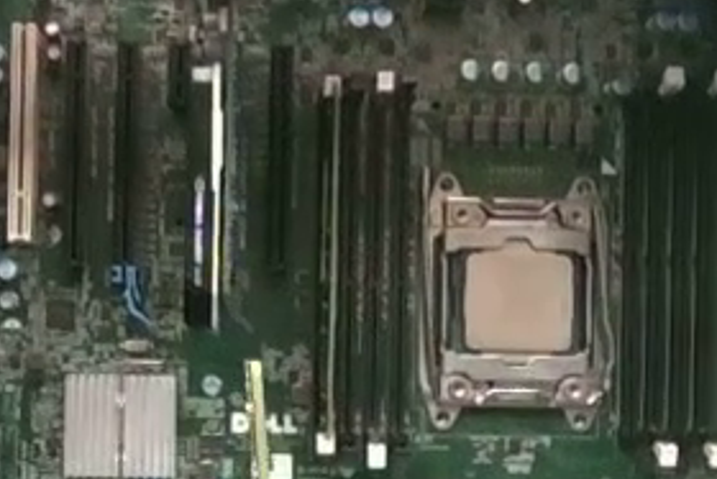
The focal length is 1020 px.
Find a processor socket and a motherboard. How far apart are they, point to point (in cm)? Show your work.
Processor socket: at (518, 326), depth ≈ 40.4 cm
Motherboard: at (416, 172), depth ≈ 41.0 cm
Offset in the image plane ≈ 7.4 cm
Depth offset = 41.0 - 40.4 = 0.6 cm
Total distance = √(offset in the image plane² + depth offset²) = √(7.4² + 0.6²) = 7.4 cm
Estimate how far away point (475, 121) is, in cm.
40.4
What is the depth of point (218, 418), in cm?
41.0
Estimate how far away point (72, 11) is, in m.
0.41
